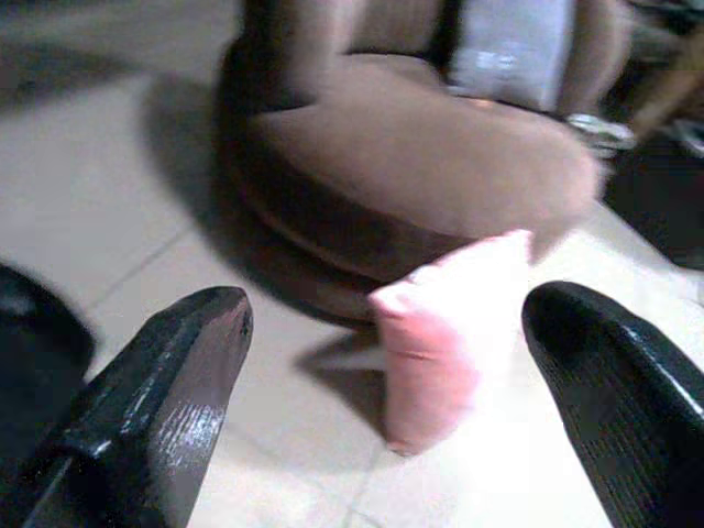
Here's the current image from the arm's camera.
How far apart, point to point, are pixel (524, 323) and pixel (152, 274)? Measure in centimetres. Roughly is fine. Spell it out.
=> eighty-three centimetres
Let me know the depth of pixel (436, 477). Measure in centimetres. Roughly is fine. Spell it out.
=> seventy-six centimetres
Tell me the distance from the viewpoint to pixel (561, 315). Measure in centimetres. Roughly is fine. Spell it out.
=> nine centimetres
am i right that pixel (471, 465) is further from camera than pixel (622, 504)
Yes or no?
=> yes
Nearer to camera: pixel (152, 274), or pixel (300, 482)?
=> pixel (300, 482)
In this picture, how far from the camera is pixel (524, 323)? Measure in centimetres. Roughly is fine. Spell it out.
=> eleven centimetres
